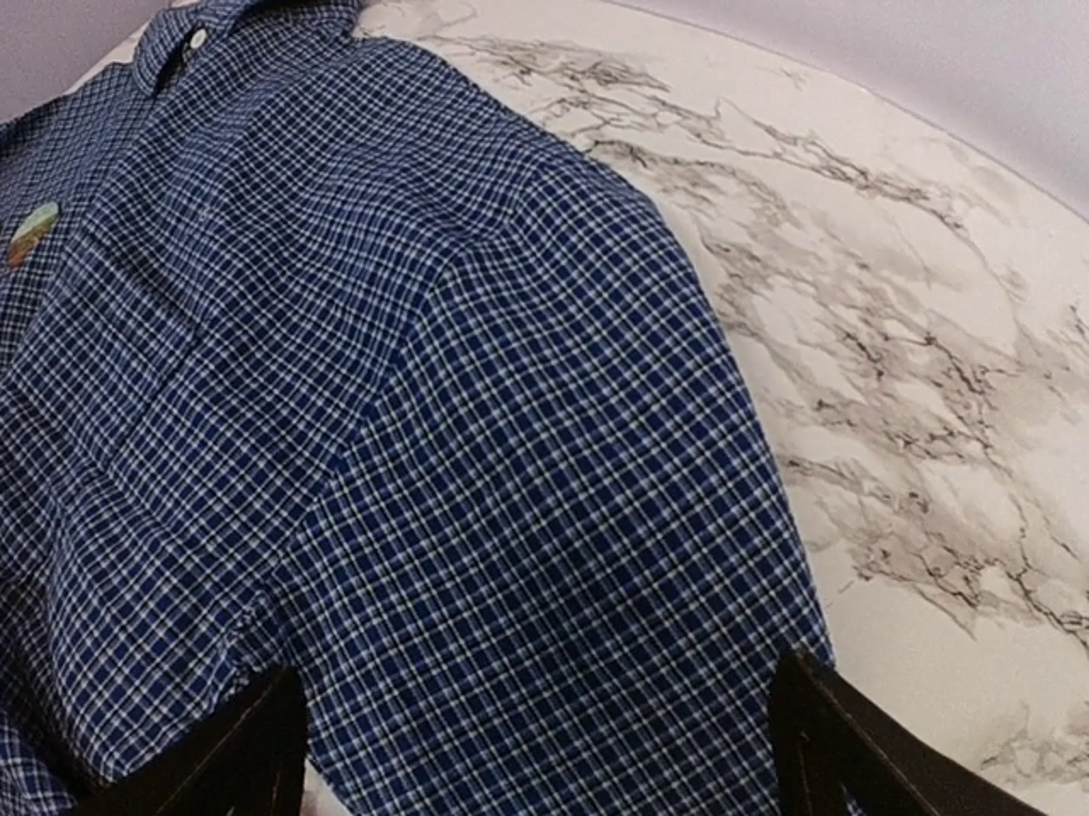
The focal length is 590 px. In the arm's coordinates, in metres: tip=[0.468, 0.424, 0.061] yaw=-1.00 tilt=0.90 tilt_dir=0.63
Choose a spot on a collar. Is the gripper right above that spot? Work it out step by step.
Collar: pixel (172, 26)
Spot straight below the gripper: (546, 692)
Offset right in the image: about -0.221 m
Offset up in the image: about 0.331 m
Image right, in the arm's axes = (cos(yaw), sin(yaw)) = (cos(-1.00), sin(-1.00)) = (0.540, -0.841)
Image up, in the arm's axes = (-sin(yaw), cos(yaw)) = (0.841, 0.540)
Move = offset right * image right + offset up * image up = -0.221 * (0.540, -0.841) + 0.331 * (0.841, 0.540) = (0.159, 0.365) m
Target = tip + move = (0.468, 0.424) + (0.159, 0.365) = (0.627, 0.789) m
Length of the move = sqrt(0.159^2 + 0.365^2) = 0.398 m
Lined up (within 0.02 m)? 0.398 >= 0.02, so no
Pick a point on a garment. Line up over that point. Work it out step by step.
Garment: pixel (376, 407)
Spot straight below the gripper: (546, 692)
Offset right in the image: about -0.047 m
Offset up in the image: about 0.077 m
Image right, in the arm's axes = (cos(yaw), sin(yaw)) = (cos(-1.00), sin(-1.00)) = (0.540, -0.841)
Image up, in the arm's axes = (-sin(yaw), cos(yaw)) = (0.841, 0.540)
Move = offset right * image right + offset up * image up = -0.047 * (0.540, -0.841) + 0.077 * (0.841, 0.540) = (0.039, 0.081) m
Target = tip + move = (0.468, 0.424) + (0.039, 0.081) = (0.507, 0.505) m
Length of the move = sqrt(0.039^2 + 0.081^2) = 0.090 m
Lined up already (within 0.02 m)? 0.090 >= 0.02, so no
